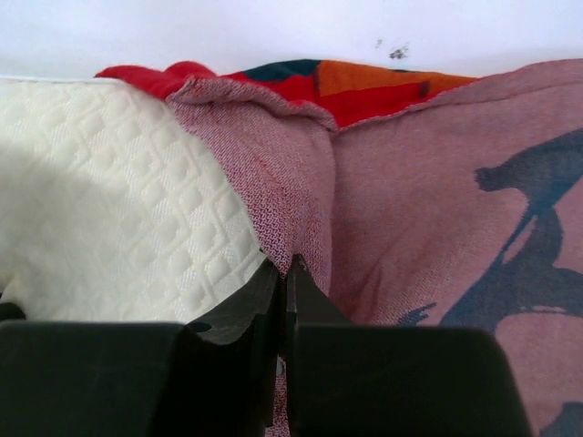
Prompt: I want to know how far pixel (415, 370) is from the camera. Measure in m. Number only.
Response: 0.030

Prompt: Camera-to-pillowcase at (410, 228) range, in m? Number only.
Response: 0.255

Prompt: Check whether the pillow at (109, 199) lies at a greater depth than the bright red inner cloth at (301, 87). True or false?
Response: false

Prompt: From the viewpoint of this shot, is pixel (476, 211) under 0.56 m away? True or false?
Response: true

